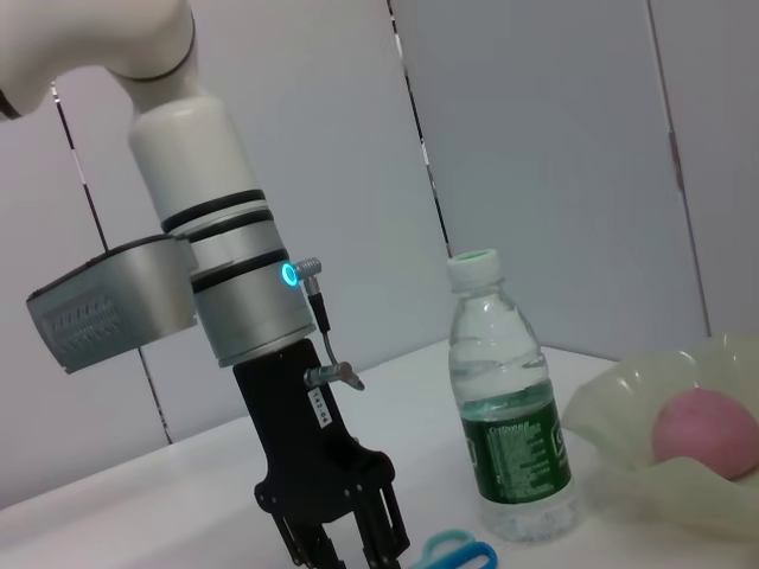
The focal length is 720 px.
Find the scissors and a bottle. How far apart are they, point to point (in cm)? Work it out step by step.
Scissors: at (470, 548), depth ≈ 43.8 cm
Bottle: at (496, 362), depth ≈ 42.1 cm
Offset across the image ≈ 11.5 cm
Depth offset = 43.8 − 42.1 = 1.7 cm
Distance = √(offset across the image² + depth offset²) = √(11.5² + 1.7²) = 11.6 cm
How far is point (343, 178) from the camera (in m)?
0.882
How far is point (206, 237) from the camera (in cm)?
34.9
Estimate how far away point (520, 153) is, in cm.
74.8
